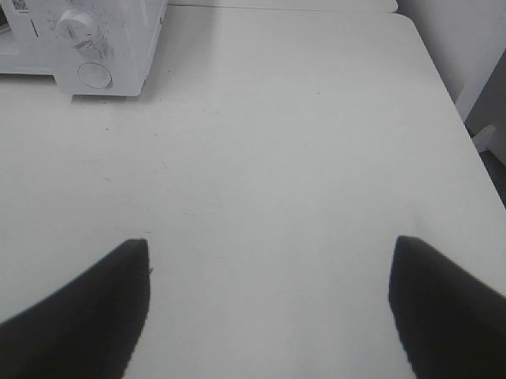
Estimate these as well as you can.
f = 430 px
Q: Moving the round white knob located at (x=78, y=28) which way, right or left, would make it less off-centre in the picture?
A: Right
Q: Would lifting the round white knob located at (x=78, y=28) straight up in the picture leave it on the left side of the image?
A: Yes
